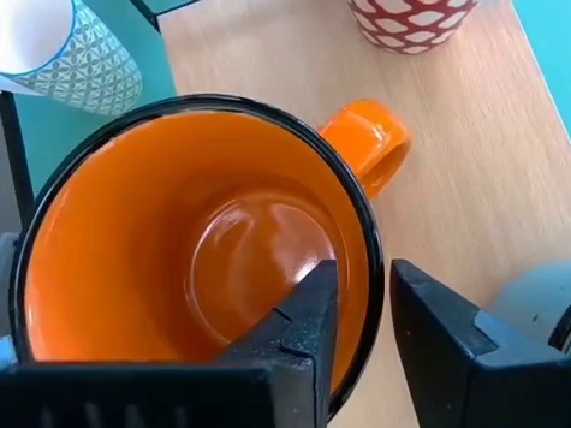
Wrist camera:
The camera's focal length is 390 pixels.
### tcp to the glossy orange mug seen at (192,241) along the approach axis, how far
Report lengths in cm.
5.7

### aligned with the glossy orange mug seen at (192,241) within 4 centimeters?
nope

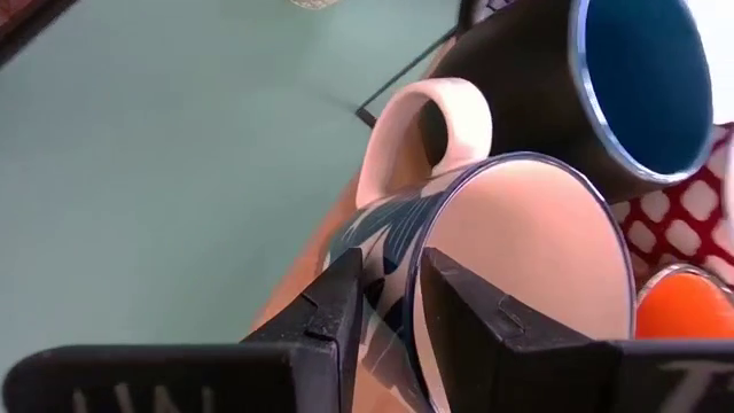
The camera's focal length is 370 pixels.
### tcp to the handle seen at (419,131) along the approach axis, how far
Report lengths in cm.
4.3

### aligned with the handle seen at (419,131) within 2 centimeters?
nope

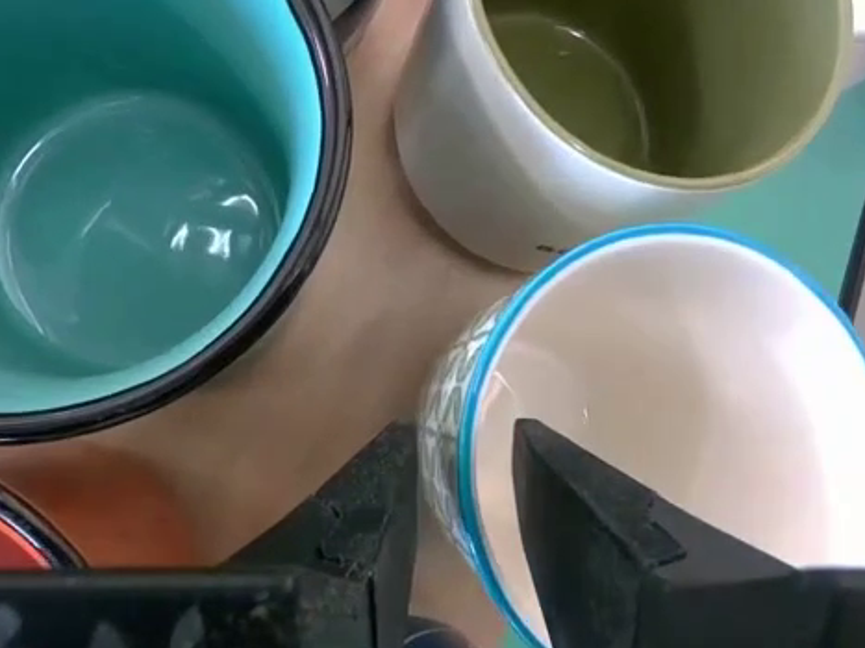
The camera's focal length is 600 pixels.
### tcp to the teal mug seen at (93,186) along the approach axis, how far
Report lengths in cm.
8.9

